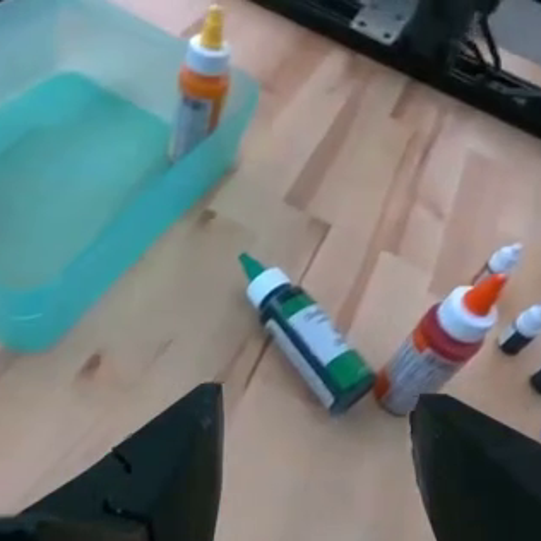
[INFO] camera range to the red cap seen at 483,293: 27.3 centimeters
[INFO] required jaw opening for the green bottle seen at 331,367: 3.3 centimeters
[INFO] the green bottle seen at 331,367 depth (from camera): 31.7 centimeters
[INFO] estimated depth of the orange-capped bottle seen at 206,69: 36.0 centimeters
